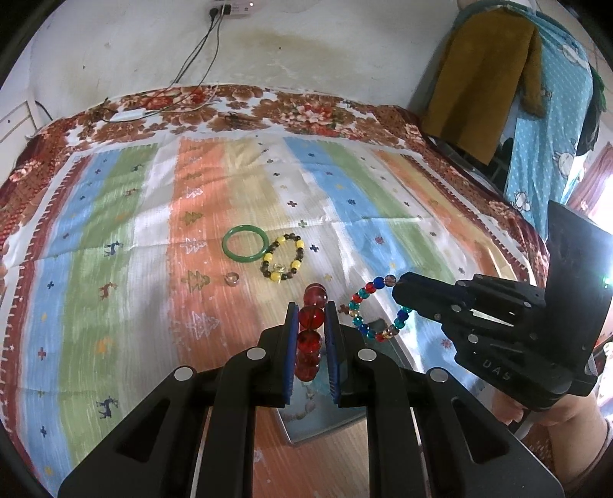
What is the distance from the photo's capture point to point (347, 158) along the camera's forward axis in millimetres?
690

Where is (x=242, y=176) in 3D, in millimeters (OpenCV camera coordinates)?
(-151, -168, 485)

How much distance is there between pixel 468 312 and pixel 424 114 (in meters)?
1.277

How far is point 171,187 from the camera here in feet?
1.331

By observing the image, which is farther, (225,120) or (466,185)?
(466,185)

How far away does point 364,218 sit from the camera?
1.594 feet

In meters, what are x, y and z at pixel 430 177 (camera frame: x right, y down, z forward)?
(0.477, -0.298, 0.816)

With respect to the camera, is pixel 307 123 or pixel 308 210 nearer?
pixel 308 210

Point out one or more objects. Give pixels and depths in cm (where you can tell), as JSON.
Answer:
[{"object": "small ring", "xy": [231, 278]}, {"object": "brown garment", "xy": [487, 84]}, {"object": "red bead bracelet", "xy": [309, 337]}, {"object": "green bangle", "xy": [245, 248]}, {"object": "yellow-and-dark bead bracelet", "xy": [283, 261]}, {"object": "striped cloth", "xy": [153, 268], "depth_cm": 28.5}]

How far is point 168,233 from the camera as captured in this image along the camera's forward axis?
0.335 metres

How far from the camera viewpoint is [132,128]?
1.760 ft

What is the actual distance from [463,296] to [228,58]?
1090 mm

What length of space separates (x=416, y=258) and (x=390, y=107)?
3.313ft

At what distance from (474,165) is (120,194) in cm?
148.1

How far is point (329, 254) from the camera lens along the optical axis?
39.3 cm

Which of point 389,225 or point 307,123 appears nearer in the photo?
point 389,225

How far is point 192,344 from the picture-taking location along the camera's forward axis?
23.4 centimetres

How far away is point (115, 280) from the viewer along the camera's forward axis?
249 mm
